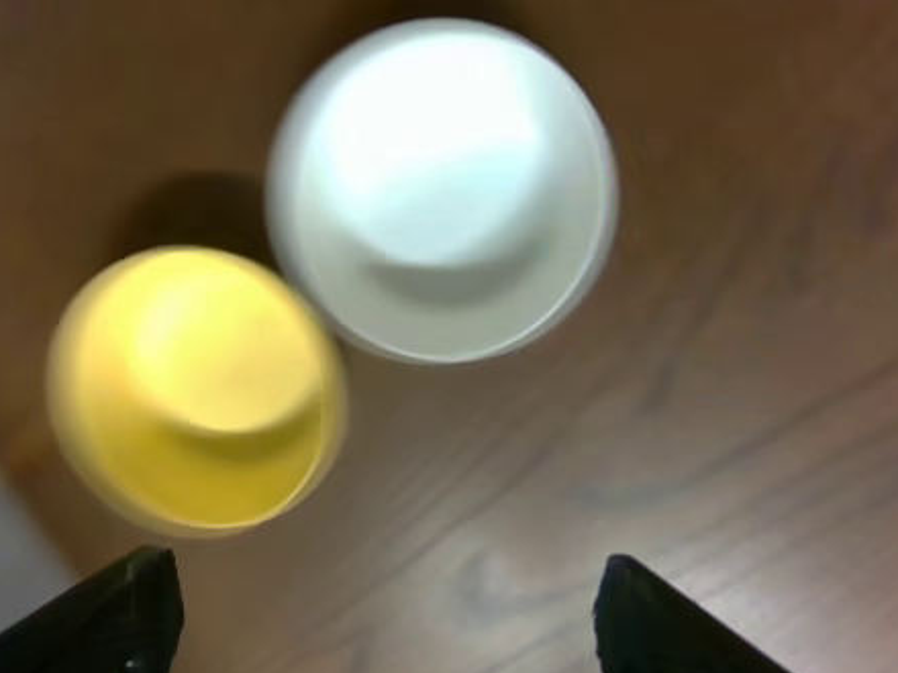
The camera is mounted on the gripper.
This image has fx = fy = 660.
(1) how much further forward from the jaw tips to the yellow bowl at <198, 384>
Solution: 206mm
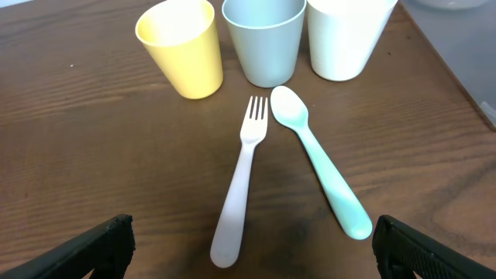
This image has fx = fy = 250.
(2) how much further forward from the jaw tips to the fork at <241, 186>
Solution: 109mm
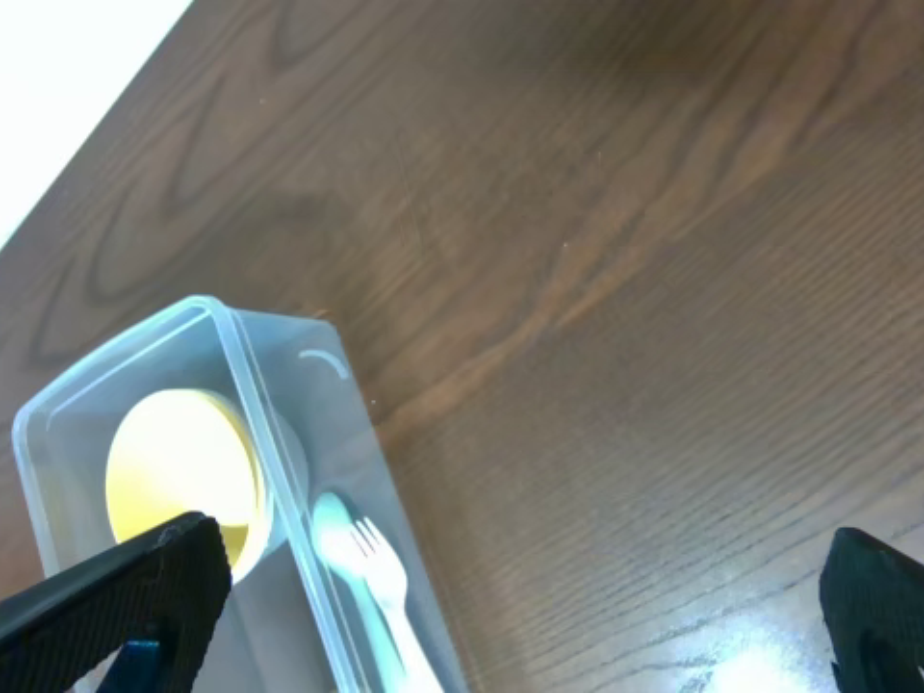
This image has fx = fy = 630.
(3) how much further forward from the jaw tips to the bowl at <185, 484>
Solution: 221mm
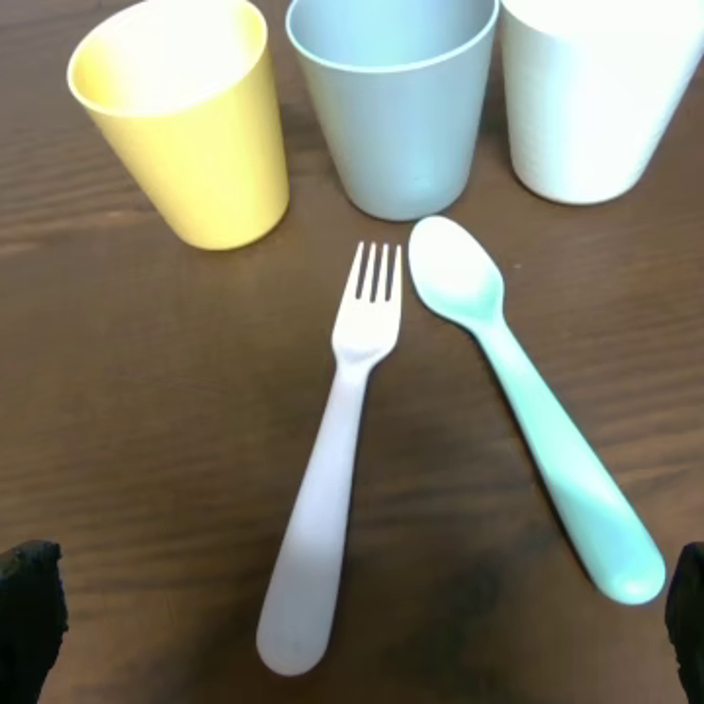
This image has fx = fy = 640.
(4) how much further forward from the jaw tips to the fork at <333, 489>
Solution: 102mm
